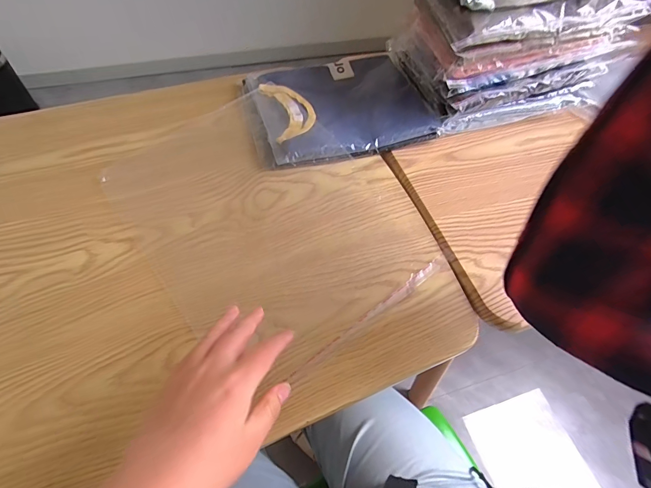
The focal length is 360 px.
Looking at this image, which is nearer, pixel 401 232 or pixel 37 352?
pixel 37 352

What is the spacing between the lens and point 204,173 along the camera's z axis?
0.509 meters

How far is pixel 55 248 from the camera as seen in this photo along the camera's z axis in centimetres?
44.0

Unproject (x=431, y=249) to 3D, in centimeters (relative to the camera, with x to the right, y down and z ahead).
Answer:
(13.8, 0.7, 46.8)

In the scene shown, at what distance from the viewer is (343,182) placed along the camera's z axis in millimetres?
527

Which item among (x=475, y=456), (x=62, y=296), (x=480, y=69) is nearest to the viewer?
(x=62, y=296)

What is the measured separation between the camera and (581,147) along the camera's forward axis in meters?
0.247

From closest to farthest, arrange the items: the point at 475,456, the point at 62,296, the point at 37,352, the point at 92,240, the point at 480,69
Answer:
the point at 37,352 < the point at 62,296 < the point at 92,240 < the point at 480,69 < the point at 475,456

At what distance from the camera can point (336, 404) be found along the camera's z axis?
35.8 centimetres

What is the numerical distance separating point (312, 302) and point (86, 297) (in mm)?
252

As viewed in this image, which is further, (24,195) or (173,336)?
(24,195)

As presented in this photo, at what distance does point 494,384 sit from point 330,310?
953mm

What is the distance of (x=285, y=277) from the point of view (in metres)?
0.436

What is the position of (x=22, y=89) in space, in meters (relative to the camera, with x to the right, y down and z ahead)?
(-1.377, -0.701, 1.641)

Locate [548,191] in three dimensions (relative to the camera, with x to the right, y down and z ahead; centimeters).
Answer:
(16.9, -4.0, 27.4)

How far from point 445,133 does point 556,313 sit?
1.253 ft

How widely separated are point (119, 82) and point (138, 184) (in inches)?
74.72

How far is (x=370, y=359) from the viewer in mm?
385

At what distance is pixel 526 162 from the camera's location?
571mm

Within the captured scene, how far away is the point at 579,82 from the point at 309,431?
2.358 feet

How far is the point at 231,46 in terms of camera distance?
2143 millimetres

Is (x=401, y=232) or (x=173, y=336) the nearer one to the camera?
(x=173, y=336)

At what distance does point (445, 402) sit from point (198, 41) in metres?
2.195
